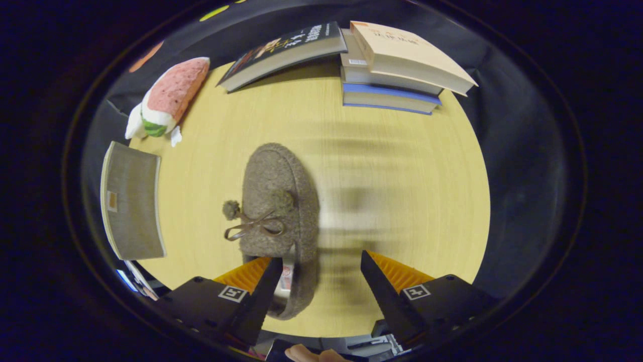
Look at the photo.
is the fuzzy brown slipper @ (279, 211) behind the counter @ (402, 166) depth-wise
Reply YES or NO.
NO
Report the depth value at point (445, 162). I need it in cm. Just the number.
20.8
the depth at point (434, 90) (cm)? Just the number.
16.7
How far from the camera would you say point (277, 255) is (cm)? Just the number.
12.6
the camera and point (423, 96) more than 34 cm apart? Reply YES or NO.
NO
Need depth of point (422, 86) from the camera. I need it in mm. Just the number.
165
